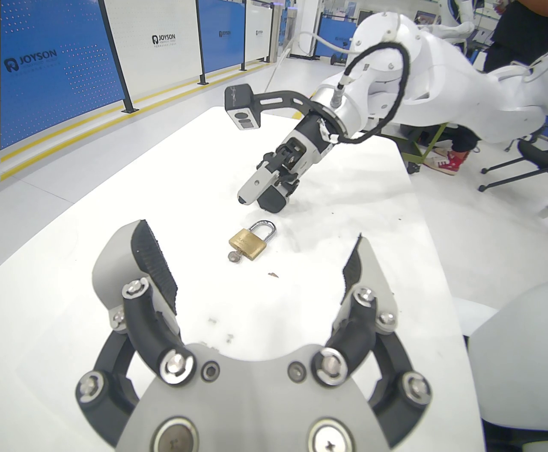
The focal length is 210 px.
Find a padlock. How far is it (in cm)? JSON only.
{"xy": [246, 244], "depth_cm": 28.8}
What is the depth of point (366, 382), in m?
0.19
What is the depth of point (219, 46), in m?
3.02
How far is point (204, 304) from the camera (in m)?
0.23
